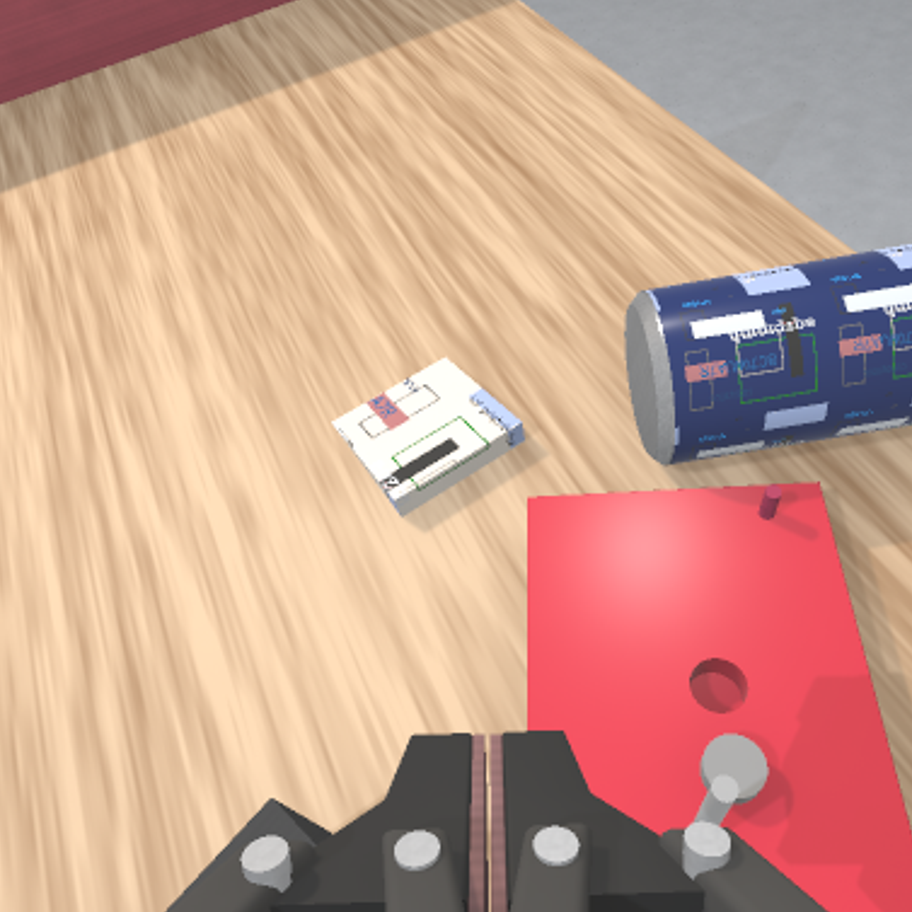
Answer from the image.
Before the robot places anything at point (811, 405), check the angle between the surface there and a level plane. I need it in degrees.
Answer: Approximately 75 deg
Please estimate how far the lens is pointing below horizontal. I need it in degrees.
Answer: Approximately 51 deg
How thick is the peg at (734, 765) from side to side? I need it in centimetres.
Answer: Approximately 2 cm
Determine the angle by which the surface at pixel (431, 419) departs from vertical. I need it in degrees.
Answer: Approximately 79 deg
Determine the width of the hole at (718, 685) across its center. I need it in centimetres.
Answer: Approximately 2 cm
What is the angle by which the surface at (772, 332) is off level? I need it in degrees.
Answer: Approximately 26 deg
